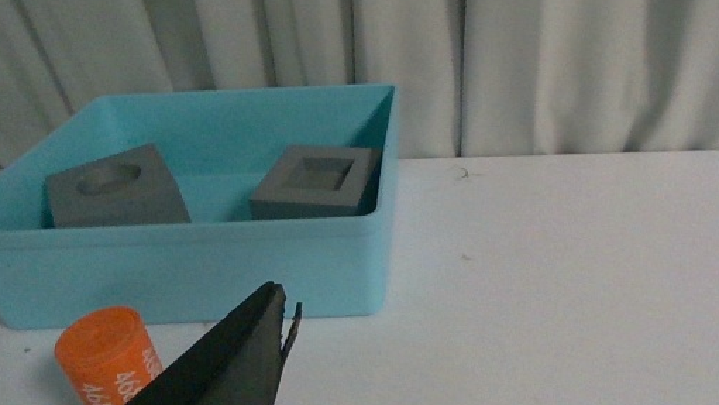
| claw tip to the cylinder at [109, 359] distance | 31.1 centimeters |
